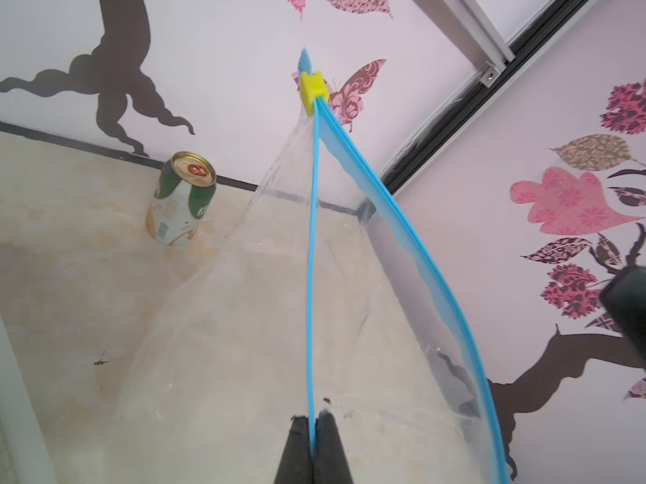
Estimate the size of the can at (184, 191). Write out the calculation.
Real size ≈ 12.0 cm
Edges: (166, 245), (197, 154)
Size in the image = √((197 - 166)² + (245 - 154)²) = 96 px
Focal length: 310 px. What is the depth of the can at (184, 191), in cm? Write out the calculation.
Distance = focal length × real size / size in the image = 310 × 12.0 / 96 = 38.8 cm
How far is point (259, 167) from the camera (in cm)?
63.6
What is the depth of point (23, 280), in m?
0.310
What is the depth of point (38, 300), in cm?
30.8
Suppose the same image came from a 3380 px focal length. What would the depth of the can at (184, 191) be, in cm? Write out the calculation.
Distance = focal length × real size / size in the image = 3380 × 12.0 / 96 = 422.5 cm
